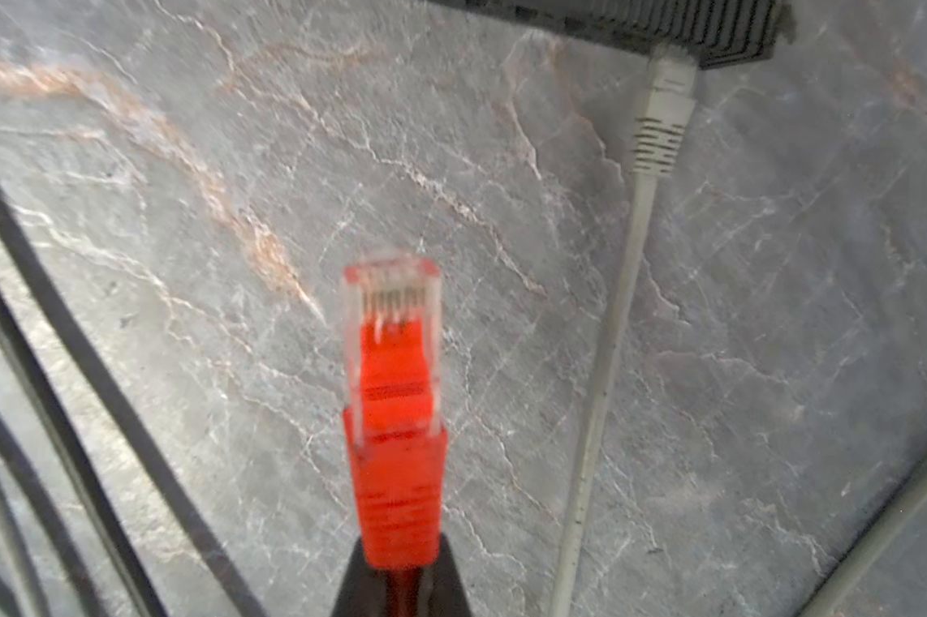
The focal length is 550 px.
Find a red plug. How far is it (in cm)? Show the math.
Location: (394, 429)
Edges: (344, 415), (439, 411)
Apparent size = sqrt((439 - 344)^2 + (415 - 411)^2) = 95 px
True size ≈ 1.3 cm
Distance from the camera = focal length * true size / apparent size = 550 * 1.3 / 95 = 7.5 cm
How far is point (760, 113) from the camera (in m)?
0.174
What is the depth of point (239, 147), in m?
0.158
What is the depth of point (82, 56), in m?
0.150
